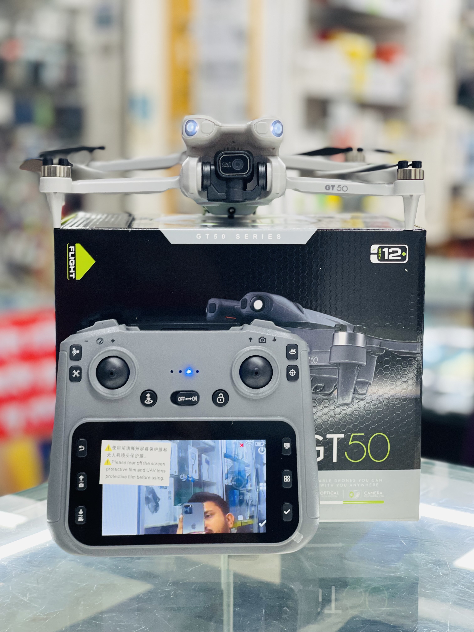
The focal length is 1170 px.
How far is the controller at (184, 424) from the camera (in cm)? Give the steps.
Edges: (51, 442), (315, 442)
True span ≈ 16.6 cm
Span in pixels = 315 - 51 = 264 px
Distance from the camera = focal length × true span / span in pixels = 1170 × 16.6 / 264 = 73.6 cm
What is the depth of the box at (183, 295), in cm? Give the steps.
Edges: (56, 342), (421, 342)
True span ≈ 25.9 cm
Span in pixels = 421 - 56 = 365 px
Distance from the camera = focal length × true span / span in pixels = 1170 × 25.9 / 365 = 83.0 cm
